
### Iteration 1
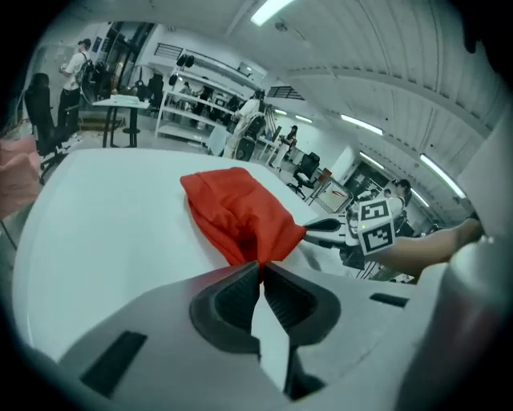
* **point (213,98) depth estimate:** 6.9 feet.
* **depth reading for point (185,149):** 7.0 feet.

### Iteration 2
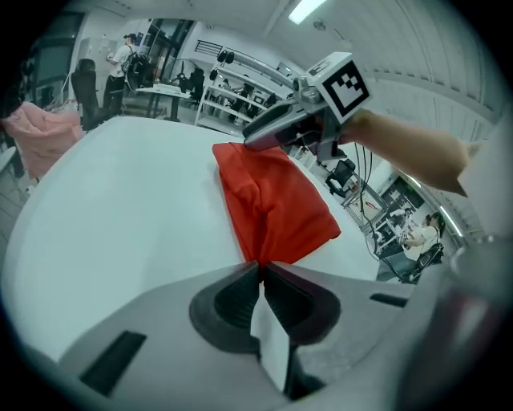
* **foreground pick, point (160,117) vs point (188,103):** Point (160,117).
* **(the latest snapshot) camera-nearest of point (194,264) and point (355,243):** Point (194,264).
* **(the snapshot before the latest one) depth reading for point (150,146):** 5.3 feet.
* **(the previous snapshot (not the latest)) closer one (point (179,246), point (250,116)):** Point (179,246).
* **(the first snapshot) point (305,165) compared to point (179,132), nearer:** Point (179,132).
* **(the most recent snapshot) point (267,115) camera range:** 0.6 feet.
